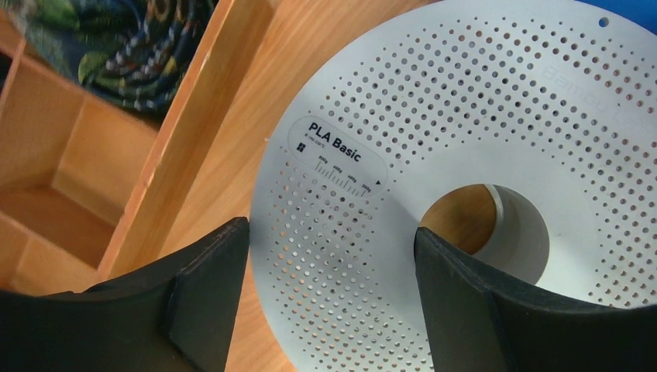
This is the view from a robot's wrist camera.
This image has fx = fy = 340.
[INFO] distance from the surface at 609,128 to the grey spool near 434,132 (centimeters): 6.9
[INFO] estimated depth of the grey spool near 434,132 (centimeters): 13.5
[INFO] estimated depth of the surface at 268,65 (centimeters): 20.2
